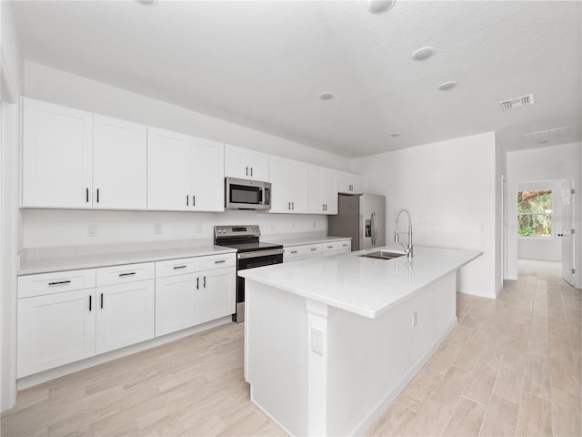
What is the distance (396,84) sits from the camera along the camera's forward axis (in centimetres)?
266

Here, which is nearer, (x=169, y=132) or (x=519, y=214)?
(x=169, y=132)

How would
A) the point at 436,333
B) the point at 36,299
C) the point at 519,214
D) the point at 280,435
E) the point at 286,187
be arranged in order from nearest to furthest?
1. the point at 280,435
2. the point at 36,299
3. the point at 436,333
4. the point at 286,187
5. the point at 519,214

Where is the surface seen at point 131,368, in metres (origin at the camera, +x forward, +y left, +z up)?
(2.26, 1.35, -1.27)

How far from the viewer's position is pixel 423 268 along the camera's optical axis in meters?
2.07

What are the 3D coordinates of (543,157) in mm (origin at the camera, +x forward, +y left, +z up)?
(5137, -4871, 1185)

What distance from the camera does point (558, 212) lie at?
7453mm

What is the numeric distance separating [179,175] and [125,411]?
215 centimetres

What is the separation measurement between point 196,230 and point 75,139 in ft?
5.16

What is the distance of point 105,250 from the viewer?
107 inches

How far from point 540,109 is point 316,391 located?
410cm

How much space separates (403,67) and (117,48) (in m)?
2.41

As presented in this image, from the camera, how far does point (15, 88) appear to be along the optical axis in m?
1.82

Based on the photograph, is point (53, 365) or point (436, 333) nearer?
point (53, 365)

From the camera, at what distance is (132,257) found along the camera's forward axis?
8.27 feet

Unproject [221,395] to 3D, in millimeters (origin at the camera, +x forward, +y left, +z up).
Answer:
(1915, 501, -1273)

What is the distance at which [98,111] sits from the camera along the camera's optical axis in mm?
2744

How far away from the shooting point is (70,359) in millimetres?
2109

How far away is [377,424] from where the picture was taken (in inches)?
64.5

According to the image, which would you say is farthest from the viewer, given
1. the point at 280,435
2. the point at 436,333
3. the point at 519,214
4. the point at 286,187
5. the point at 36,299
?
the point at 519,214

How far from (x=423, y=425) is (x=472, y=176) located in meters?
4.03

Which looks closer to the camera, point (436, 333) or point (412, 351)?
point (412, 351)

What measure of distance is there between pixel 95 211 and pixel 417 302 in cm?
316
